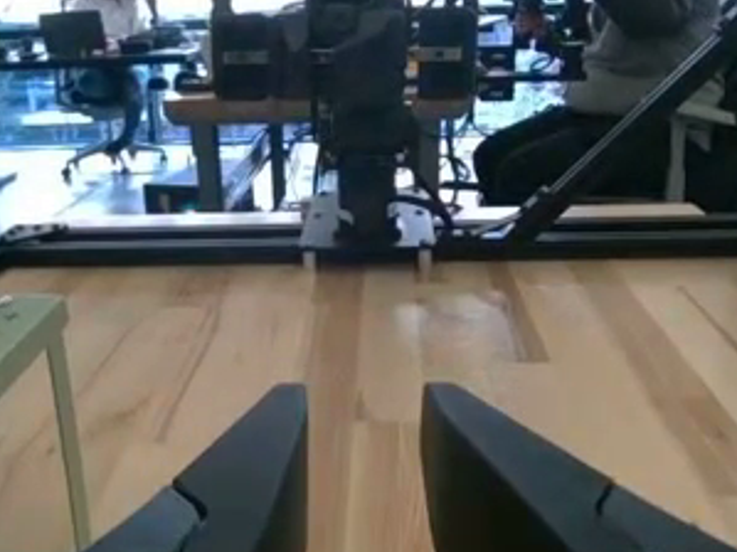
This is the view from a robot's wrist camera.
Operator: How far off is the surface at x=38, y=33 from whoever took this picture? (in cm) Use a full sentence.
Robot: Measured from the camera, the surface at x=38, y=33 is 438.9 cm away.
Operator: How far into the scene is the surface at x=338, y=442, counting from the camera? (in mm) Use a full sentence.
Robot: Looking through the camera, the surface at x=338, y=442 is about 461 mm away.
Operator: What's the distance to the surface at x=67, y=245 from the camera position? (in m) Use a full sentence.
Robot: The camera is separated from the surface at x=67, y=245 by 0.792 m.
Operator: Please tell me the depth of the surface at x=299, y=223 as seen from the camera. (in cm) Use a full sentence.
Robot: Along the camera's viewing axis, the surface at x=299, y=223 is 84.5 cm out.
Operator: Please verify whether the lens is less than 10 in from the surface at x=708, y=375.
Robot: no
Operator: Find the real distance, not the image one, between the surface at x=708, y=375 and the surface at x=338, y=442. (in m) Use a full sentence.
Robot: Measured point to point, the surface at x=708, y=375 and the surface at x=338, y=442 are 0.250 m apart.
